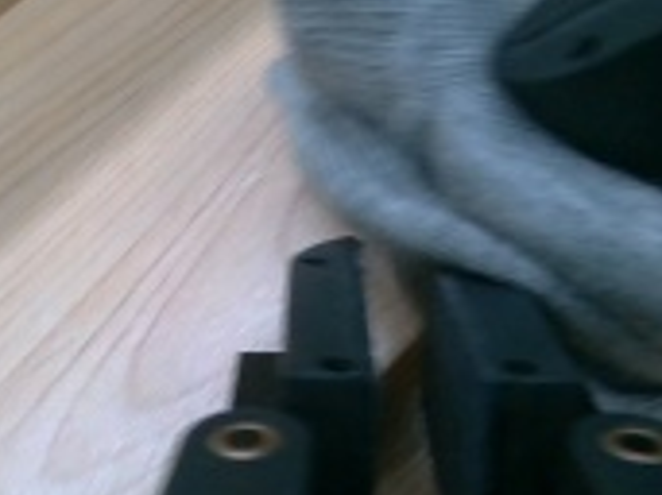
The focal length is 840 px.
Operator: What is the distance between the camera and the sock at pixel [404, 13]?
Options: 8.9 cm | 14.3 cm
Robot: 8.9 cm
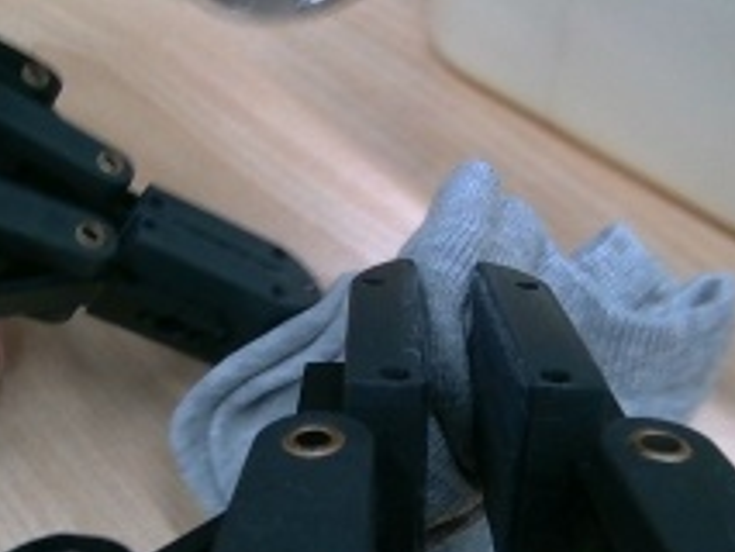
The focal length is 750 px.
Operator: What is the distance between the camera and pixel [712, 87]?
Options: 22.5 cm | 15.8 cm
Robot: 15.8 cm
